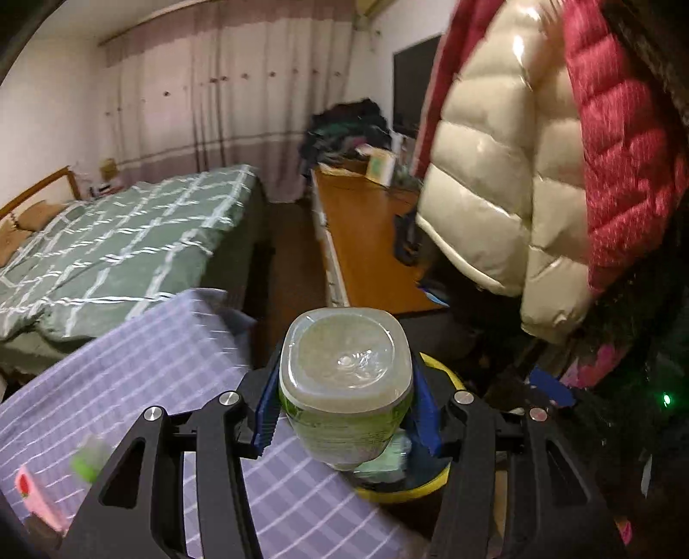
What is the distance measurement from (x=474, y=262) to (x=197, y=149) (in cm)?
297.5

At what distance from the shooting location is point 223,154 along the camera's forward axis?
2.394m

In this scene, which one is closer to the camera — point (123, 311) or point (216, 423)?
point (216, 423)

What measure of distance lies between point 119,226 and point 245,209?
0.774 metres

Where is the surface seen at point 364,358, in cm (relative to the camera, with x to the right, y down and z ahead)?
(0.9, 2.9, 9.9)

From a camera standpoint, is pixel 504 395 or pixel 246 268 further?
pixel 246 268

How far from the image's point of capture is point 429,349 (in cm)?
76.5

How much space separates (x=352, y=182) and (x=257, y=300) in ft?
3.081

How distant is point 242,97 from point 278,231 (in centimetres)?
152.5

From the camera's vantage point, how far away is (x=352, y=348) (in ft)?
0.336

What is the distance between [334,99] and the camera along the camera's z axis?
92.26 inches

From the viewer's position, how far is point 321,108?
2373 millimetres

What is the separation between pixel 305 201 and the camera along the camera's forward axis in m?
2.843

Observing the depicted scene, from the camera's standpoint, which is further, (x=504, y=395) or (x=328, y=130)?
(x=328, y=130)

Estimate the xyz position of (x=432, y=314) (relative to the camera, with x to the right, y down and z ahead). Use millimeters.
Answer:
(241, 83, 671)

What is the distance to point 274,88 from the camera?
2.101 m

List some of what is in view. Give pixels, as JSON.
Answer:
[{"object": "clear plastic bottle", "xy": [345, 387]}]

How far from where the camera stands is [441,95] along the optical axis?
1.411 ft
